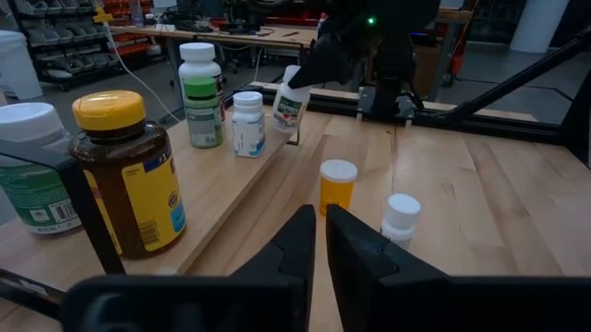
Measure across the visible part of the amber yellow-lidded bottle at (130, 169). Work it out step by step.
Physical size ≈ 14.1 cm
Opposite edges: (94, 94), (168, 246)
Size in pixels = √((168 − 94)² + (246 − 94)²) = 169 px
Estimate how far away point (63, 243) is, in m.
0.279
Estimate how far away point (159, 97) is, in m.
2.966
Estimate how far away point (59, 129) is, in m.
0.263
